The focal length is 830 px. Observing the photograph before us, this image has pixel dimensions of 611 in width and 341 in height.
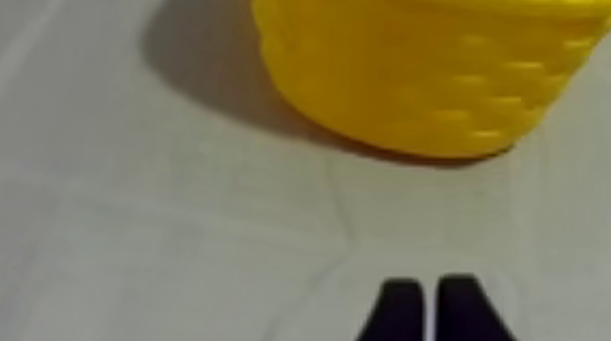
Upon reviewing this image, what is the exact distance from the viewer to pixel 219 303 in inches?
13.36

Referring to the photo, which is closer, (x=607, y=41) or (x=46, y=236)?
(x=46, y=236)

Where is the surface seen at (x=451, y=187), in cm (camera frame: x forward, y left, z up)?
(40.8, -7.2, -0.9)

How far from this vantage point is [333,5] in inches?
13.95

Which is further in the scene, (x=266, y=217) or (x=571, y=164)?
(x=571, y=164)

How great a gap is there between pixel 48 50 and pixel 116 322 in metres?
0.194

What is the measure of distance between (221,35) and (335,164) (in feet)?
0.400

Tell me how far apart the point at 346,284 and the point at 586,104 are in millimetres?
214

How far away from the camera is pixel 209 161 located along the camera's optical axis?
1.317 feet

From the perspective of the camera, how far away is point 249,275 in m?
0.352

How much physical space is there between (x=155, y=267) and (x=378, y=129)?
0.127 meters

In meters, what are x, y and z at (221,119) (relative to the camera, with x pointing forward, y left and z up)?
(0.425, 0.043, 0.026)

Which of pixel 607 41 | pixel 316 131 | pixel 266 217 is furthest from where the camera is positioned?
pixel 607 41

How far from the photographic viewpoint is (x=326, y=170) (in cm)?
40.7

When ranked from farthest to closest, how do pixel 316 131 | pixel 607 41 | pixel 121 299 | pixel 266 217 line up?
pixel 607 41 > pixel 316 131 > pixel 266 217 > pixel 121 299

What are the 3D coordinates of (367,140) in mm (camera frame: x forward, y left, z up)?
(409, -31, 15)

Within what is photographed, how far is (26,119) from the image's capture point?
0.409m

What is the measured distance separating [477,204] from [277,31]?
5.06 inches

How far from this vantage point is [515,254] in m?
0.379

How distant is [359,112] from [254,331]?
0.400ft

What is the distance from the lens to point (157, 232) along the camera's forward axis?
36.3 cm

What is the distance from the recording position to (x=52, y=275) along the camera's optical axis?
33.9 cm

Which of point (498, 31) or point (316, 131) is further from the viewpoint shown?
point (316, 131)
